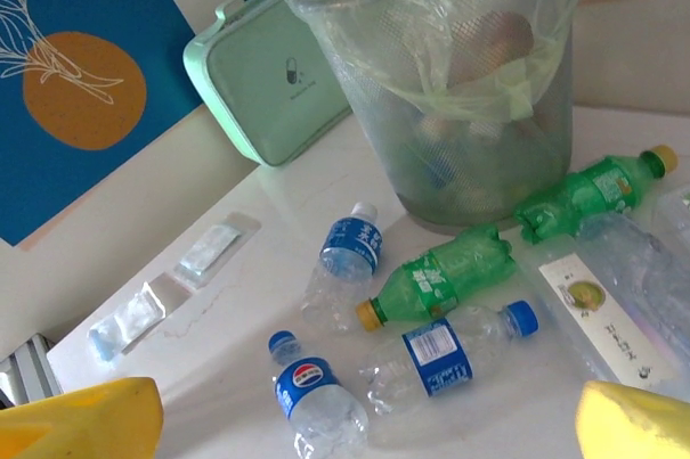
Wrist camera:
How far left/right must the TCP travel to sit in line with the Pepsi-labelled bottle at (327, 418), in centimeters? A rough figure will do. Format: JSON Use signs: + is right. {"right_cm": -3}
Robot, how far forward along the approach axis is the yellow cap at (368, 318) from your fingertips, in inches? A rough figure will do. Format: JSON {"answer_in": 11}
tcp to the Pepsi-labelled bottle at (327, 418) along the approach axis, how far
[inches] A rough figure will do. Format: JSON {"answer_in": 8}
